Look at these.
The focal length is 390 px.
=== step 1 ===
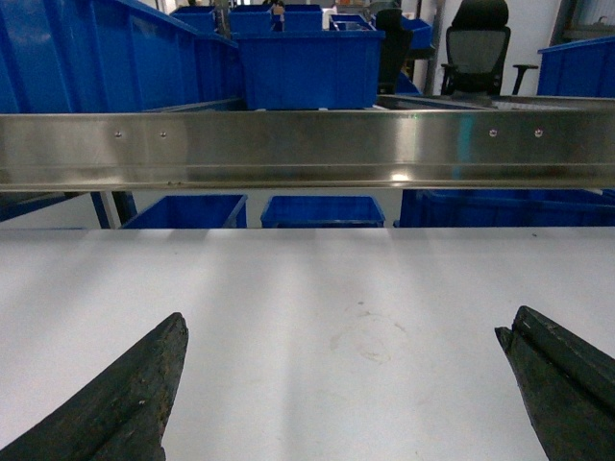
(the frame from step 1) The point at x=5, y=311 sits 43cm from the camera.
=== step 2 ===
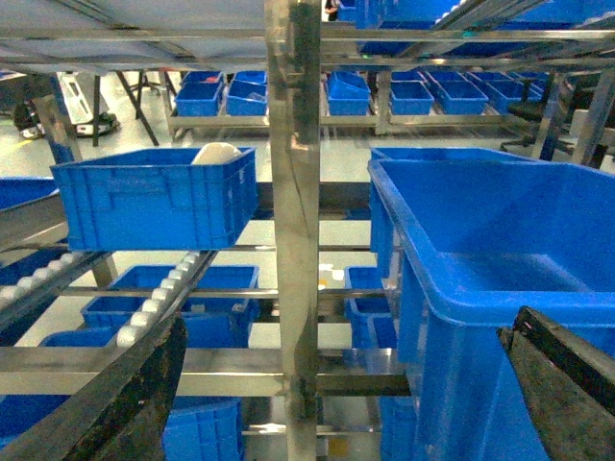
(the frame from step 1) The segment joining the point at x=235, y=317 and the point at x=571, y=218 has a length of 79cm.
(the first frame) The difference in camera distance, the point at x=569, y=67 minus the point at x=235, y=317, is 73cm.
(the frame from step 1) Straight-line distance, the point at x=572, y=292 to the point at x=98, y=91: 63cm.
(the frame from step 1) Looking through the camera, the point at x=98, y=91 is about 48cm away.
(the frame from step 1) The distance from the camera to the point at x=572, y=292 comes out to 46cm.
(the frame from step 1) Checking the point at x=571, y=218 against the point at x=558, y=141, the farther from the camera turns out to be the point at x=571, y=218.
